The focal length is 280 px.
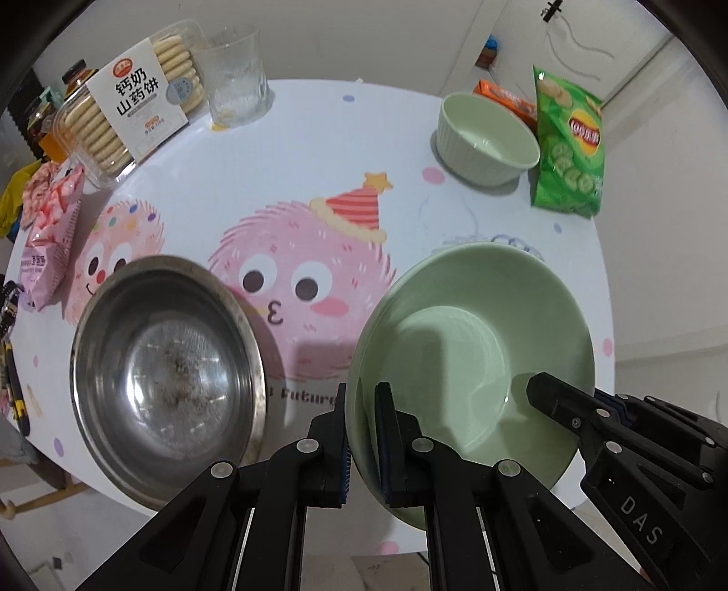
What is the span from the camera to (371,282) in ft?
0.748

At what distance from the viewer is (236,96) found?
20.0 centimetres

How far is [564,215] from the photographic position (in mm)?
280

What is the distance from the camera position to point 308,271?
22.3 cm

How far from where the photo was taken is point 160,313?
0.185m

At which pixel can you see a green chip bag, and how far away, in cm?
(568, 145), 20.6 cm

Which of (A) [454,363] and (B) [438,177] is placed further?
(B) [438,177]

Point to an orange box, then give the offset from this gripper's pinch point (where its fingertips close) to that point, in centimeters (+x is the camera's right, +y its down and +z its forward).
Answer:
[500,97], offset (17.0, -31.4, 10.8)

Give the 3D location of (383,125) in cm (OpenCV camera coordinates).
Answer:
(2.0, -22.2, 26.5)

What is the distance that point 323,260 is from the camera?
226 mm

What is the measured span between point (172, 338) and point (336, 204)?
18.5 centimetres

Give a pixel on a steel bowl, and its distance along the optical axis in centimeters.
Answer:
(168, 363), 18.9 centimeters

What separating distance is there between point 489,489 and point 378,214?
9.05 inches

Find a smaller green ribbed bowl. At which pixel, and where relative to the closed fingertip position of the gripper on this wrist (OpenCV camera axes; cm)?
(487, 136), offset (14.7, -25.7, 13.3)

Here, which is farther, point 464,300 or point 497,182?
point 497,182

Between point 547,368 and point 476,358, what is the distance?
4.2cm

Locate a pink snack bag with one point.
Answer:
(45, 232)

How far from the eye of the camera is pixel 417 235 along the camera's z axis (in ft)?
0.793

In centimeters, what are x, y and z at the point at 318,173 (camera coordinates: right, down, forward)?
(-4.5, -14.1, 24.1)

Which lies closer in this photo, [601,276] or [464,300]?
[464,300]

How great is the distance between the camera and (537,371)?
0.129 metres

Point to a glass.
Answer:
(236,82)

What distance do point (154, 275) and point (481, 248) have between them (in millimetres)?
204
